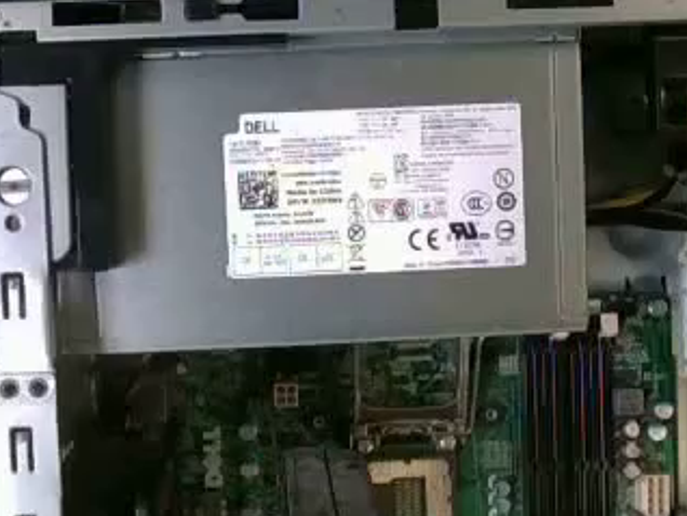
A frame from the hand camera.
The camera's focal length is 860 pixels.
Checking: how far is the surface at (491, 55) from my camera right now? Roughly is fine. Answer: approx. 9 inches
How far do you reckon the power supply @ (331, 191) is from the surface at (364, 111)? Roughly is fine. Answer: approx. 1 inch
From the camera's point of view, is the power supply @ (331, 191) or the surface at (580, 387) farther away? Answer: the surface at (580, 387)
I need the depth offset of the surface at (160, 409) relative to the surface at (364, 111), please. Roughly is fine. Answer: approx. 4 inches
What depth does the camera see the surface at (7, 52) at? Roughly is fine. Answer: approx. 8 inches
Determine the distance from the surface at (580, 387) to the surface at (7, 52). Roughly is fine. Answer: approx. 11 inches
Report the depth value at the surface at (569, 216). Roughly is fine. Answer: approx. 9 inches
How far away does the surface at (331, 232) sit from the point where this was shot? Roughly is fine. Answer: approx. 9 inches
